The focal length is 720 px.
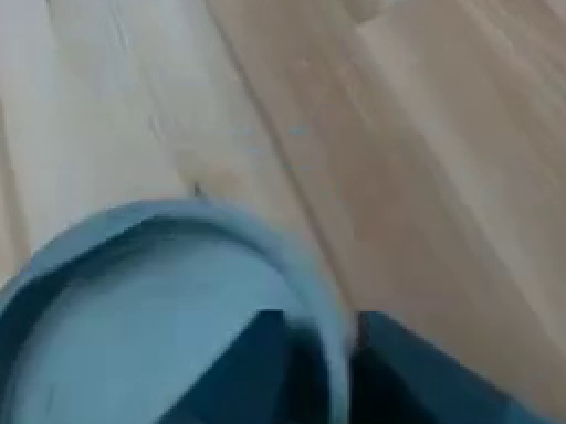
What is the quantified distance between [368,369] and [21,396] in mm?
63

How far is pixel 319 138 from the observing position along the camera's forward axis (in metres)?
0.186

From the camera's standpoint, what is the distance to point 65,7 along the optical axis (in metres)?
0.242

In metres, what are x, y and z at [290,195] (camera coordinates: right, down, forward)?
(0.002, -0.004, 0.182)

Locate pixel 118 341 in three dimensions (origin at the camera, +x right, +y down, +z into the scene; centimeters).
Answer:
(-2.8, 2.2, 11.9)

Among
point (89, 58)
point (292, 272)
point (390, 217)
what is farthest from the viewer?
point (89, 58)

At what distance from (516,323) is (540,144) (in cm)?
4.2

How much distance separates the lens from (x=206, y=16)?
0.715ft

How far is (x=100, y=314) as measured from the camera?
12.1 cm

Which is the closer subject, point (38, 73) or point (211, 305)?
point (211, 305)

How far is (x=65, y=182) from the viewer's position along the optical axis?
0.208 metres

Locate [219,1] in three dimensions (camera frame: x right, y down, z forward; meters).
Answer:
(-0.020, -0.064, 0.219)

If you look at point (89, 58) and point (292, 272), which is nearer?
point (292, 272)

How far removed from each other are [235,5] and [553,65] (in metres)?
0.094

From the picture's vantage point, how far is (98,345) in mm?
119

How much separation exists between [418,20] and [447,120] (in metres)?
0.033

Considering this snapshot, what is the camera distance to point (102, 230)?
12.4 centimetres

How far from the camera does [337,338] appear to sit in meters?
0.106

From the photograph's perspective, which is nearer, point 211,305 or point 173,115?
point 211,305

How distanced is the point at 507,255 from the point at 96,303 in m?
0.090

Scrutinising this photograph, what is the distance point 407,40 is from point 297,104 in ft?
0.110

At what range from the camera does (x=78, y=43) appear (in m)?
0.232

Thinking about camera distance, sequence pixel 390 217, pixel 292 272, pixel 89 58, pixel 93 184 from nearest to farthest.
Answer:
pixel 292 272 < pixel 390 217 < pixel 93 184 < pixel 89 58
